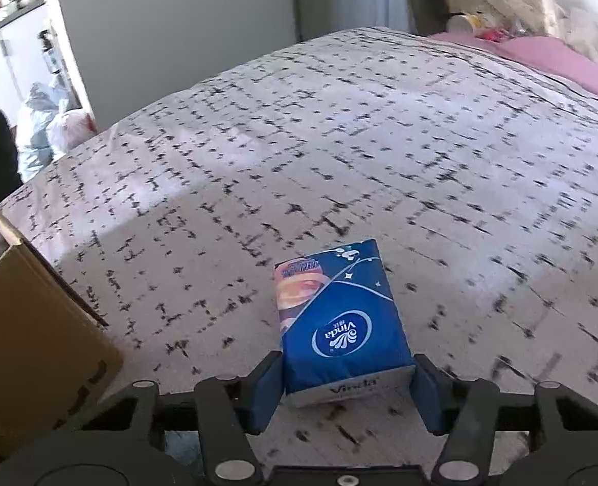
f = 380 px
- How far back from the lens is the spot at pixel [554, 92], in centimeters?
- It's 35.0 cm away.
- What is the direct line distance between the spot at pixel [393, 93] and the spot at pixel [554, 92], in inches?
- Roughly 7.9 in.
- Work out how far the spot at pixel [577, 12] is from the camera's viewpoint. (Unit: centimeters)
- The camera is 50.0 cm from the spot at pixel [577, 12].
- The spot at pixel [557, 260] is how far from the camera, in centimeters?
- Roughly 18.2 cm from the viewpoint.
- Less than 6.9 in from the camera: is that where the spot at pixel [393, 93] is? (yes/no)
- no
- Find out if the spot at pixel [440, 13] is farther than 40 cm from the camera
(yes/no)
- yes
